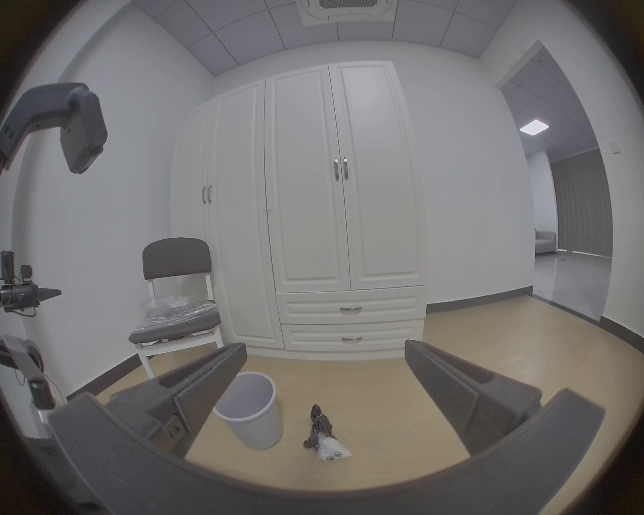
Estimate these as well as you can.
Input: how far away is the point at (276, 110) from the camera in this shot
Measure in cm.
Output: ~78.2 centimetres
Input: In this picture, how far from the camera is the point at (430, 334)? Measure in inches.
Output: ~41.5 inches
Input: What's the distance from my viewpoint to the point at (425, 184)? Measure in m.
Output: ~1.235 metres
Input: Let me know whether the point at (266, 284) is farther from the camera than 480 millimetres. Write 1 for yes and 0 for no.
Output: 1
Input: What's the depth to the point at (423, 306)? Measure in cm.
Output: ~80.3 centimetres
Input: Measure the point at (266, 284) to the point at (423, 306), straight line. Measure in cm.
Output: ~84.2 centimetres
